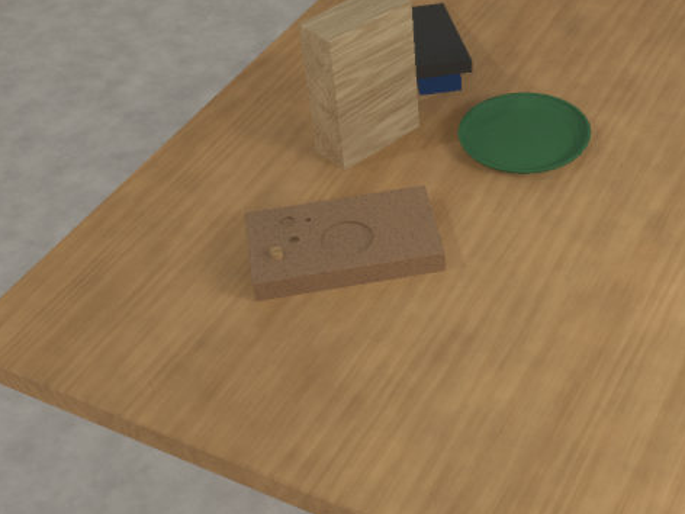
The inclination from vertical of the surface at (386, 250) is 90°.
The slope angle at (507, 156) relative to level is 0°.
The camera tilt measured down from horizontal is 42°.
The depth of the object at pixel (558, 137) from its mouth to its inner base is 10 mm.
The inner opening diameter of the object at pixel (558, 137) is 132 mm.
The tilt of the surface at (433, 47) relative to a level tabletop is 13°.
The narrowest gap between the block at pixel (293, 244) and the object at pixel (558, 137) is 71 mm.
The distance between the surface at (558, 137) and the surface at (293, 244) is 316 mm.
